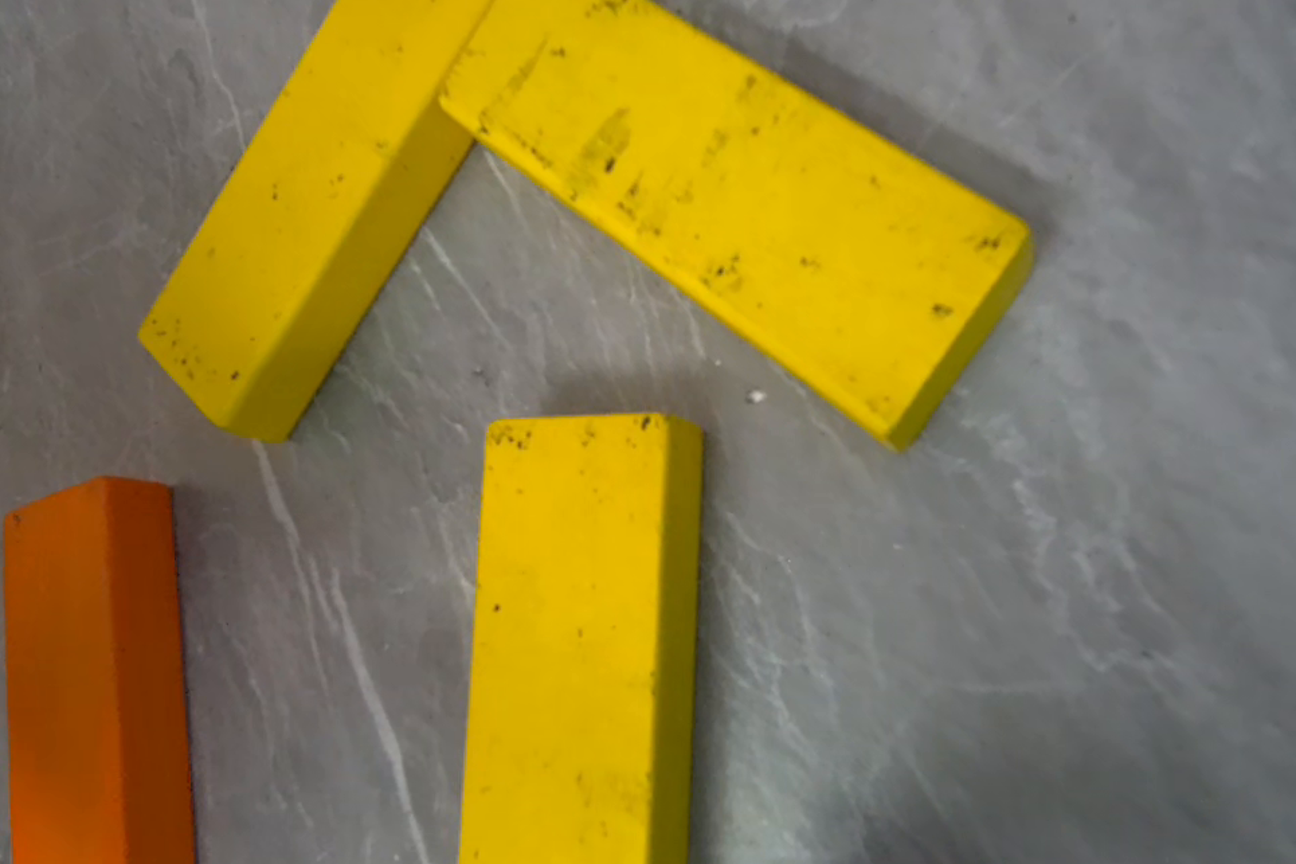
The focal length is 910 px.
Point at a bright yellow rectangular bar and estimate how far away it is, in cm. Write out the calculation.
Location: (351, 157)
Endpoints: (265, 119), (425, 217)
Size in the image = √((425 − 265)² + (217 − 119)²) = 188 px
Physical size ≈ 3.2 cm
Distance = focal length × physical size ÷ size in the image = 910 × 3.2 ÷ 188 = 15.5 cm
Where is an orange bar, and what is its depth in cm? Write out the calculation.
Location: (100, 785)
Endpoints: (10, 769), (188, 763)
Size in the image = √((188 − 10)² + (769 − 763)²) = 178 px
Physical size ≈ 3.2 cm
Distance = focal length × physical size ÷ size in the image = 910 × 3.2 ÷ 178 = 16.4 cm
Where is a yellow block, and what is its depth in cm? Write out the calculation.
Location: (592, 488)
Endpoints: (465, 778), (686, 793)
Size in the image = √((686 − 465)² + (793 − 778)²) = 222 px
Physical size ≈ 3.1 cm
Distance = focal length × physical size ÷ size in the image = 910 × 3.1 ÷ 222 = 12.7 cm
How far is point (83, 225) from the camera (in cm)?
19.6
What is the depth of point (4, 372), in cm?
20.0
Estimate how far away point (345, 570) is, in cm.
15.8
